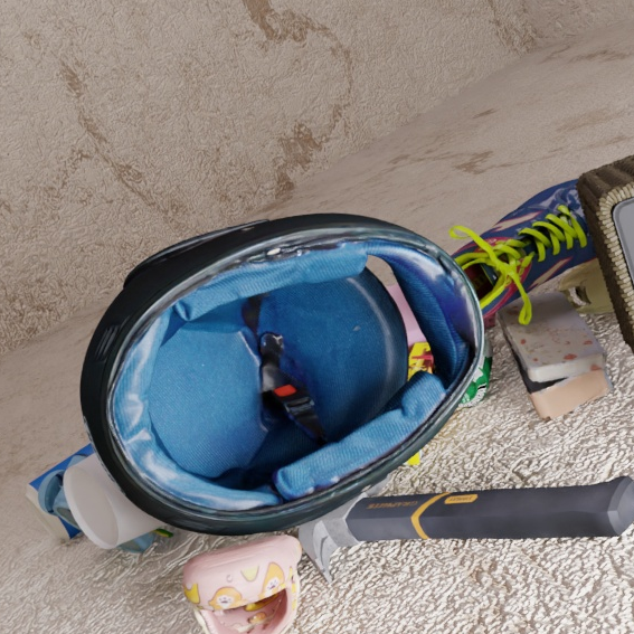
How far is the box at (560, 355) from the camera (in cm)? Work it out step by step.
Opposite edges: (533, 296), (580, 405)
Actual size ≈ 11.5 cm
Apparent size = √((580 − 533)² + (405 − 296)²) = 119 px
Focal length ≈ 1030 px
Depth = focal length × actual size / apparent size = 1030 × 11.5 / 119 = 99.5 cm
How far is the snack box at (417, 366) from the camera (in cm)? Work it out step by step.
Opposite edges: (421, 340), (417, 465)
Actual size ≈ 12.2 cm
Apparent size = √((421 − 417)² + (465 − 340)²) = 125 px
Depth = focal length × actual size / apparent size = 1030 × 12.2 / 125 = 100.5 cm
